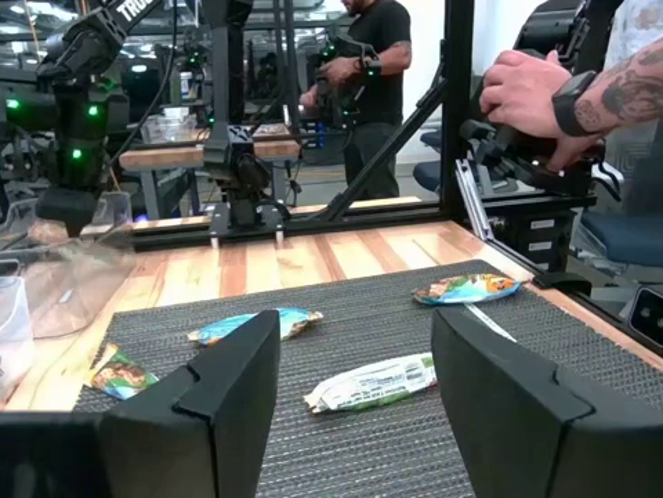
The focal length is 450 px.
Input: Please tell me the depth of point [80, 233] as seen from the camera. Answer in cm. No need to be exact.
Output: 54
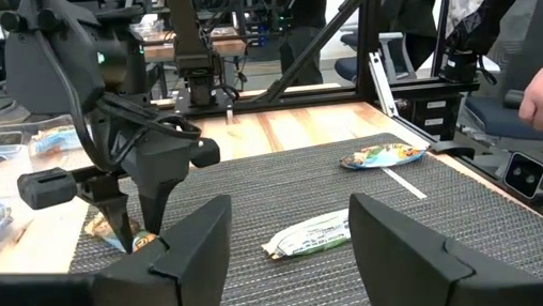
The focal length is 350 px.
Input: Please tell me the depth of point [135, 21] as seen from the camera. Answer in cm. No need to be exact.
Output: 27
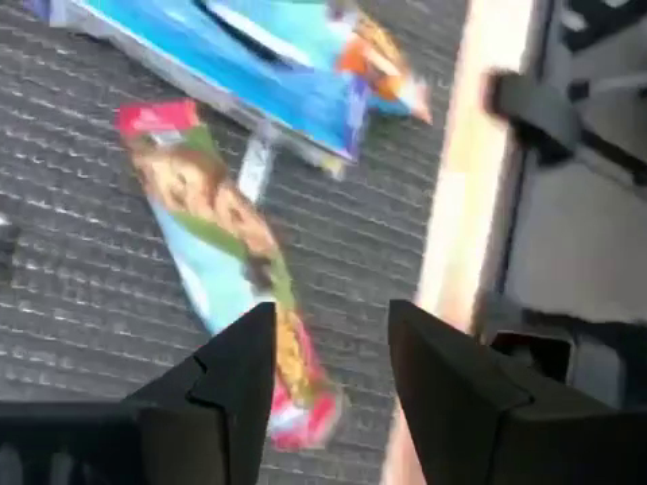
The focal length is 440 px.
Input: Please tell me the depth of point [588, 169] as seen from the camera. Answer in cm. No need to be exact.
Output: 26
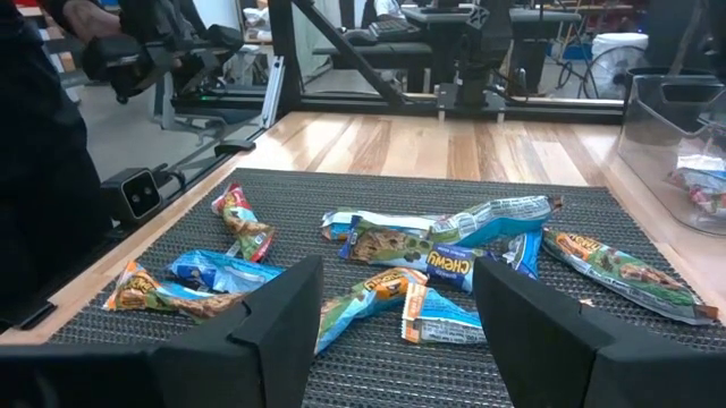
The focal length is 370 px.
Input: Please tell me the depth of point [402, 203] as seen from the camera. Answer in cm. No need to be exact.
Output: 42
